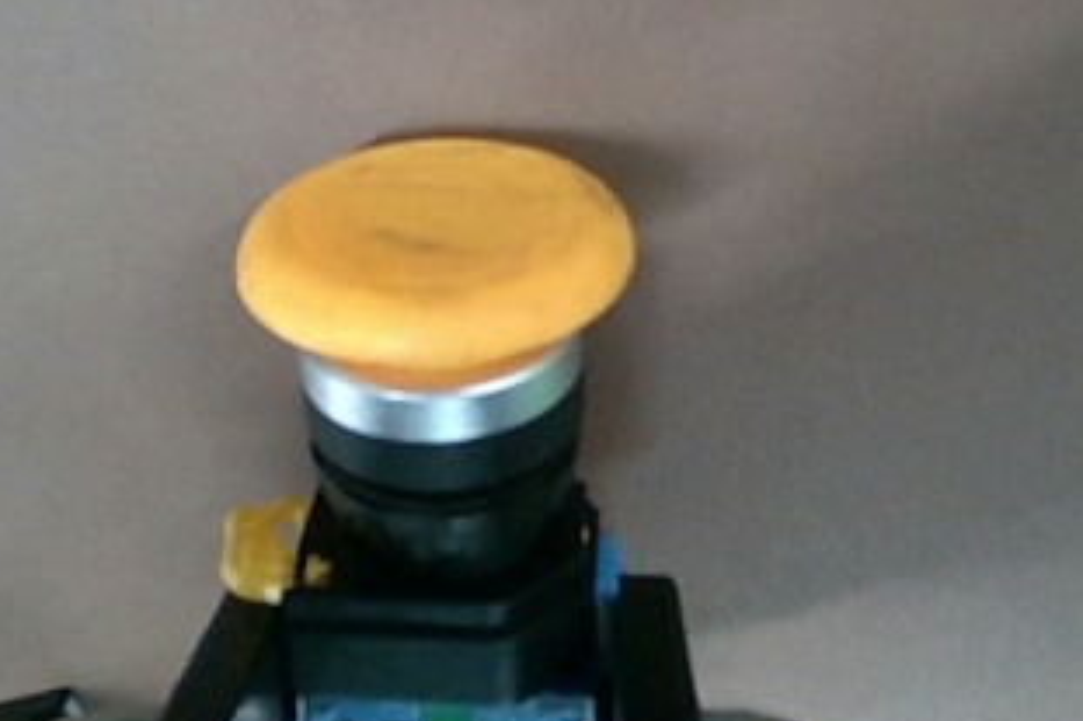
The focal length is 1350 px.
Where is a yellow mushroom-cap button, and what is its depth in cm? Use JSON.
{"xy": [430, 262], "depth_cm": 12.7}
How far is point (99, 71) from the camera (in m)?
0.149
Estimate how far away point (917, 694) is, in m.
0.176
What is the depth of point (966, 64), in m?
0.142
